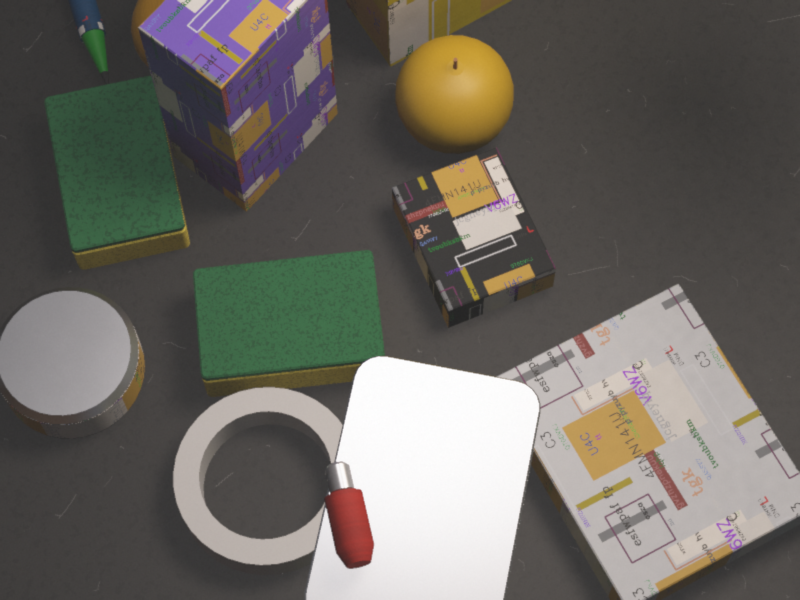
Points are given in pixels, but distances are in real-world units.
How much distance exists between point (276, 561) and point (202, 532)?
1.79 inches

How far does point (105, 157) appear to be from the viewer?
115.6cm

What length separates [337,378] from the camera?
3.687 ft

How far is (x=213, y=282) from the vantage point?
112.1 cm

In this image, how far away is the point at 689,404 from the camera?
3.589ft

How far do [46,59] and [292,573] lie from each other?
373 millimetres

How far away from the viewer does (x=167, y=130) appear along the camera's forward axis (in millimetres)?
1156

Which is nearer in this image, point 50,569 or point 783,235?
point 50,569

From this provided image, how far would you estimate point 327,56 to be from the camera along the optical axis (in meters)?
1.127

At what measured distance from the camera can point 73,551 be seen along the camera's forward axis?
1.097 meters

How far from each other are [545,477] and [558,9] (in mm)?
319

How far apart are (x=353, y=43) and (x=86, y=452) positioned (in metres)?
0.313

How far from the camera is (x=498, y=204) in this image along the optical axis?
3.753ft

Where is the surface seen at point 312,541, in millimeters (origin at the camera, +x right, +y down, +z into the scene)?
(-49, 136, 1073)

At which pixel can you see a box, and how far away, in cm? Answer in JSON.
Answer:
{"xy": [241, 86], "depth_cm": 105.0}

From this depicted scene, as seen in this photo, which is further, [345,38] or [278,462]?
[345,38]

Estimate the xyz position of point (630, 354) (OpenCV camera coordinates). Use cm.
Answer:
(13.3, 3.2, 110.6)
